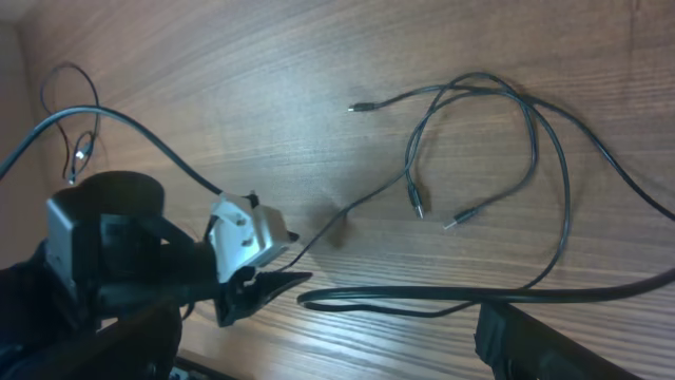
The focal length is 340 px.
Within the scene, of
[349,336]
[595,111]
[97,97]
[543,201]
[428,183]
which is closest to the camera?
[595,111]

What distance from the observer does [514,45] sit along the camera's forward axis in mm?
282

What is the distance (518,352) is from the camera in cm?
7.7

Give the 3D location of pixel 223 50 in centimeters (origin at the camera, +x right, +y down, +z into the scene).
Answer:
(-15.0, -18.7, 46.0)

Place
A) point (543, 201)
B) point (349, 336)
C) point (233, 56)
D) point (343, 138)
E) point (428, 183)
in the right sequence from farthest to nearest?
1. point (233, 56)
2. point (349, 336)
3. point (343, 138)
4. point (428, 183)
5. point (543, 201)

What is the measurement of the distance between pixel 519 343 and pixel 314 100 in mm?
350

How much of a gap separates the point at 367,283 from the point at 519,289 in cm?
15.6

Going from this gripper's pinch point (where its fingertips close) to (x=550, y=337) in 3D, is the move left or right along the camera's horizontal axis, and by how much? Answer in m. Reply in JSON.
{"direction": "right", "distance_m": 0.044}

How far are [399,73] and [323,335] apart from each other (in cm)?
32.6

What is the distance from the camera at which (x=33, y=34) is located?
765 mm

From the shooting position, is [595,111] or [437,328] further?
[437,328]

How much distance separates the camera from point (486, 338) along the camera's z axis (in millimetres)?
92

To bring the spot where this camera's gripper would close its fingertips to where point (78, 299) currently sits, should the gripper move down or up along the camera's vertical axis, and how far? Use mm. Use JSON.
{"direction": "down", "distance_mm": 43}

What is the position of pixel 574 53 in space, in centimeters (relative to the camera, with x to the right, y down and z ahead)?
(18.5, -10.5, 26.1)

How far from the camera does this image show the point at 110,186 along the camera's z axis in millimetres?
248

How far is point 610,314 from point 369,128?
263 mm

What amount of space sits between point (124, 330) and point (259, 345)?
48.4 centimetres

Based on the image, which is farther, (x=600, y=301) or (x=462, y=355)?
(x=462, y=355)

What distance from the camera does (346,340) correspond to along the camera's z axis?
418 millimetres

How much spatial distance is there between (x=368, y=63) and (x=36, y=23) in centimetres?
83.5

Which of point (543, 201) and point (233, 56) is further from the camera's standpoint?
point (233, 56)

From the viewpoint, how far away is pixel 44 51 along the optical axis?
748 mm

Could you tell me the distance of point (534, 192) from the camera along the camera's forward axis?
28.9 cm

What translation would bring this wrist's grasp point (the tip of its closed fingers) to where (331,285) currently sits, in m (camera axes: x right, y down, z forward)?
(-0.003, 0.083, 0.323)

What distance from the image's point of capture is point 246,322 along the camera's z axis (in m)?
0.516

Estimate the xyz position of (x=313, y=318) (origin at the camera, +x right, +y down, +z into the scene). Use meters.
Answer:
(-0.026, 0.167, 0.441)

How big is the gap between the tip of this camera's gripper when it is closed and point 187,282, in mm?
239
